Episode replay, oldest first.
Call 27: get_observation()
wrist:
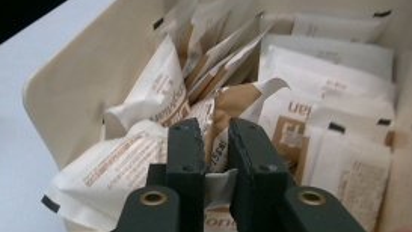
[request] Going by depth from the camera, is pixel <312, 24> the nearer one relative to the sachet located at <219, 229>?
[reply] No
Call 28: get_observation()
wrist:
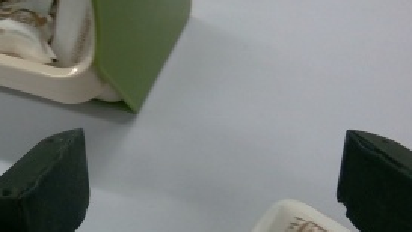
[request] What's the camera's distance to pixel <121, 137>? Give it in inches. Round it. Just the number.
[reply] 8
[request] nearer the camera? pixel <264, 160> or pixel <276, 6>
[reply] pixel <264, 160>
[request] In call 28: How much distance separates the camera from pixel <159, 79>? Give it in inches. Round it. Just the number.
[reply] 9
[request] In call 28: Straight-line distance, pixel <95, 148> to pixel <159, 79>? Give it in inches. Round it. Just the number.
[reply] 3
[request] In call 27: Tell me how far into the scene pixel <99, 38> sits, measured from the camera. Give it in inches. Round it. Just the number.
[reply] 6
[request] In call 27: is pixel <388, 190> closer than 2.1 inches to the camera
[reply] No
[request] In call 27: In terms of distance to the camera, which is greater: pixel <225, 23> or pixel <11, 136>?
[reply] pixel <11, 136>
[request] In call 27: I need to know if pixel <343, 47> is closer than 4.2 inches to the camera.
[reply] No
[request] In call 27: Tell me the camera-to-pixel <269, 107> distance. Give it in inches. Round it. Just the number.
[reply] 6
